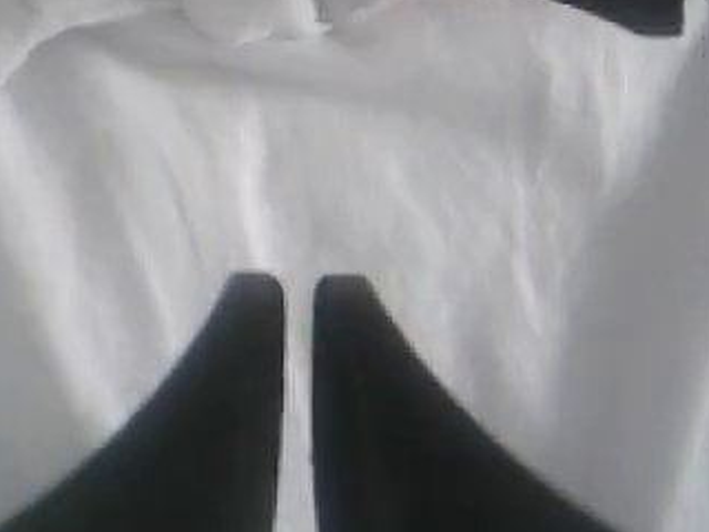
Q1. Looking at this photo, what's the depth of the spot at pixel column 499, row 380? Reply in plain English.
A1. The photo places the spot at pixel column 499, row 380 at a depth of 23.3cm.

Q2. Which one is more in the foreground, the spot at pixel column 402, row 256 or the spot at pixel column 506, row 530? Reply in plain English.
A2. The nearer to the camera, of the spot at pixel column 402, row 256 and the spot at pixel column 506, row 530, is the spot at pixel column 506, row 530.

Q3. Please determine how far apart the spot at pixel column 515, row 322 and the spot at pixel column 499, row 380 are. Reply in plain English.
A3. The distance separating the spot at pixel column 515, row 322 and the spot at pixel column 499, row 380 is roughly 1.3cm.

